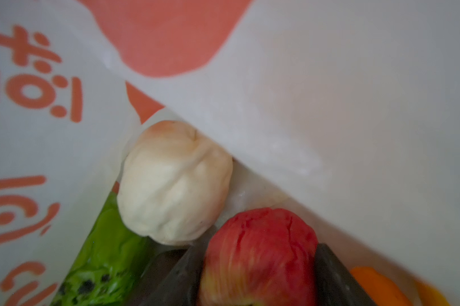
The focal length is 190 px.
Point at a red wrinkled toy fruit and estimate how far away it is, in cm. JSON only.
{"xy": [259, 260], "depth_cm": 7.5}
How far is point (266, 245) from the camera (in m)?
0.079
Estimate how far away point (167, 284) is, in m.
0.067
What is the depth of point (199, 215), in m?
0.110
